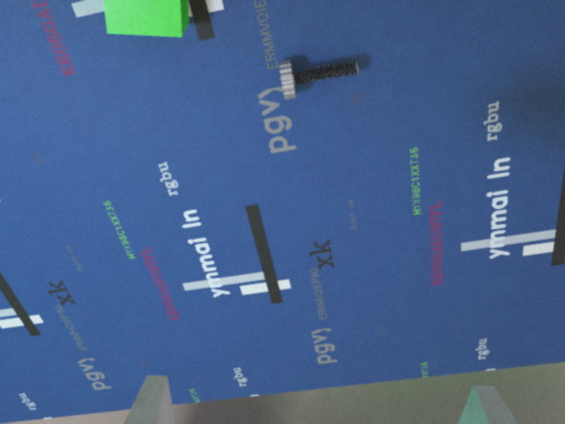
Point x=385, y=249 appears at a camera distance of 33 cm.
From the viewpoint of this photo, the bolt @ x=312, y=75 is 25 cm away.
The distance from the bolt @ x=312, y=75 to point x=535, y=78 is 12 cm.
The 3D distance between point x=385, y=249 and point x=74, y=149 comes to 20 cm.
